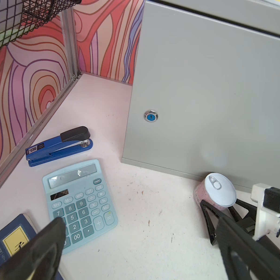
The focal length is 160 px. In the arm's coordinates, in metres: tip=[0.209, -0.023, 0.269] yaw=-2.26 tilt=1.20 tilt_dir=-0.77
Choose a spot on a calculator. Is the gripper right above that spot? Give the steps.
Calculator: pixel (80, 203)
Spot straight below the gripper: (109, 267)
Error right in the image ≈ -0.072 m
Error up in the image ≈ 0.096 m
Image right, in the arm's axes = (cos(yaw), sin(yaw)) = (cos(-2.26), sin(-2.26)) = (-0.636, -0.772)
Image up, in the arm's axes = (-sin(yaw), cos(yaw)) = (0.772, -0.636)
Move = error right * image right + error up * image up = -0.072 * (-0.636, -0.772) + 0.096 * (0.772, -0.636) = (0.120, -0.005) m
Goal = tip + move = (0.209, -0.023) + (0.120, -0.005) = (0.329, -0.028) m
Distance to move = sqrt(0.120^2 + (-0.005)^2) = 0.120 m
Lined up (within 0.02 m)? 0.120 >= 0.02, so no
